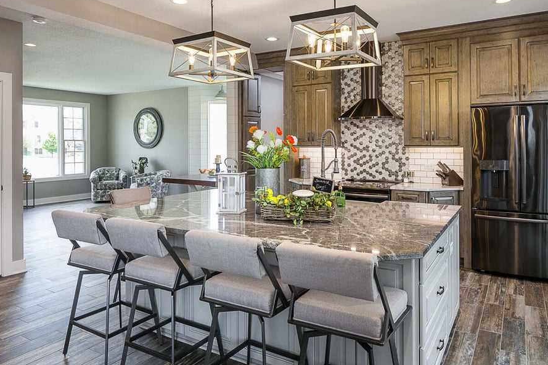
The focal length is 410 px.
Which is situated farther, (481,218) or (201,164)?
(201,164)

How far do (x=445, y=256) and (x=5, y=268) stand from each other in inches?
175

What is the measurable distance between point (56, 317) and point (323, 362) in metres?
2.31

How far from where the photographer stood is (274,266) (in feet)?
7.58

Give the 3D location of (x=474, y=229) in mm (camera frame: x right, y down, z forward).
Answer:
(2239, 527, 4576)

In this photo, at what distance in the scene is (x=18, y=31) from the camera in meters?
4.50

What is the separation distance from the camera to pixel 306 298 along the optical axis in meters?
1.89

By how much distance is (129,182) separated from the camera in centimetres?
1070

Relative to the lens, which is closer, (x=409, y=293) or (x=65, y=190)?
(x=409, y=293)

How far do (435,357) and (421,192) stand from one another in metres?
2.51

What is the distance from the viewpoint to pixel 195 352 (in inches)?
108

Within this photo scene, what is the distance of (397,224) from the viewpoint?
2.51 metres

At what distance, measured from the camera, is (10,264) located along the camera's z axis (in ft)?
14.7

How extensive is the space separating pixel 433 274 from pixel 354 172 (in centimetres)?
353

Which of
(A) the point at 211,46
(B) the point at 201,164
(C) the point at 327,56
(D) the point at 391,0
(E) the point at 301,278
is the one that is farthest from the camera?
(B) the point at 201,164

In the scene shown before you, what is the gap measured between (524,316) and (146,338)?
3.00 meters

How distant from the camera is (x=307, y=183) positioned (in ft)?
18.1

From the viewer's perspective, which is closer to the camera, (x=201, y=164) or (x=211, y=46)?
(x=211, y=46)

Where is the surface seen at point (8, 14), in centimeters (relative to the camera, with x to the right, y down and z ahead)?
(-278, -176, 424)

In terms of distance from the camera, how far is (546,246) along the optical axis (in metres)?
4.19

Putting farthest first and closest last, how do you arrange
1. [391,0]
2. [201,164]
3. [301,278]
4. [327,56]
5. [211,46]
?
1. [201,164]
2. [391,0]
3. [211,46]
4. [327,56]
5. [301,278]

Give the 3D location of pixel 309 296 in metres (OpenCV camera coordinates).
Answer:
(0.16, 0.53, 1.91)

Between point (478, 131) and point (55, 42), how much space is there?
5.67m
